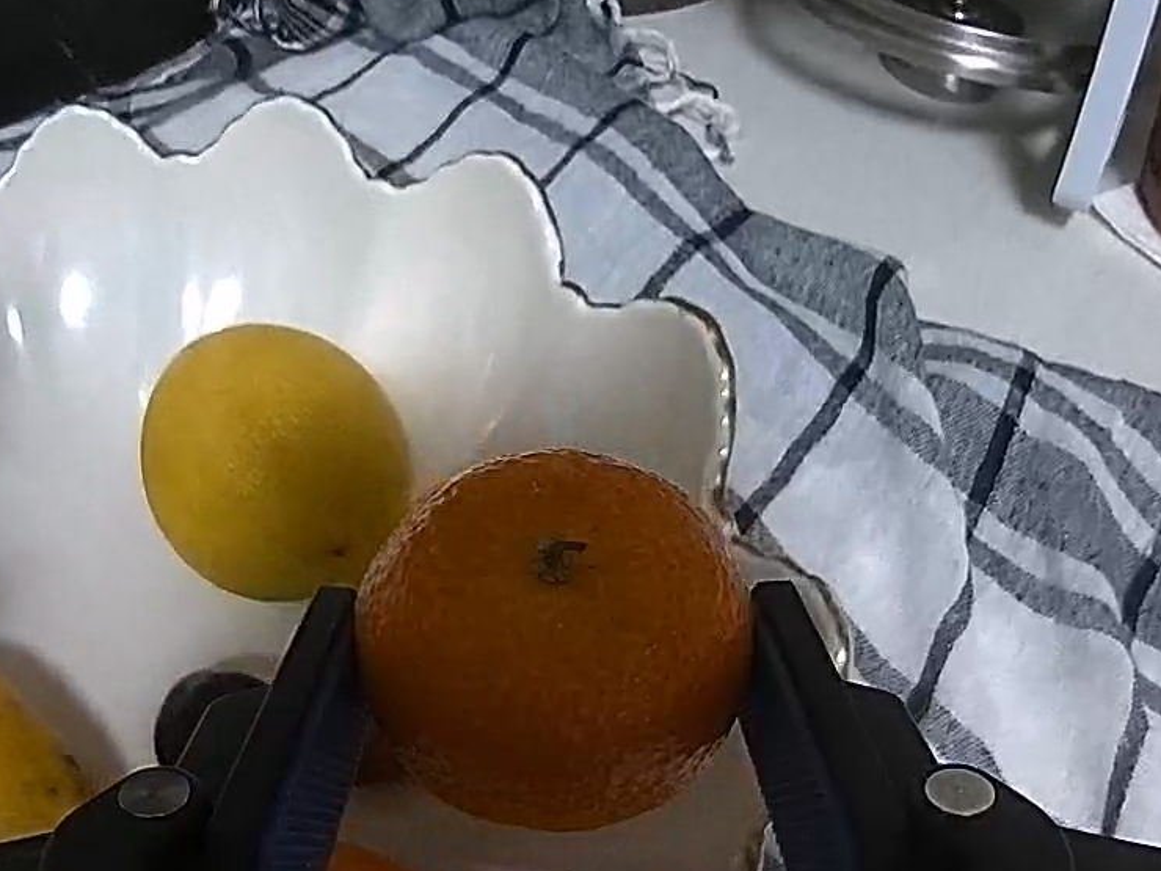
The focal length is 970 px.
- If the lemon at pixel column 272, row 452 were pushed to the left in the image, would it end up nearer the photo's centre?
= no
- If the lemon at pixel column 272, row 452 and the orange at pixel column 551, row 630 swapped places, would the lemon at pixel column 272, row 452 end up farther right in the picture?
= yes
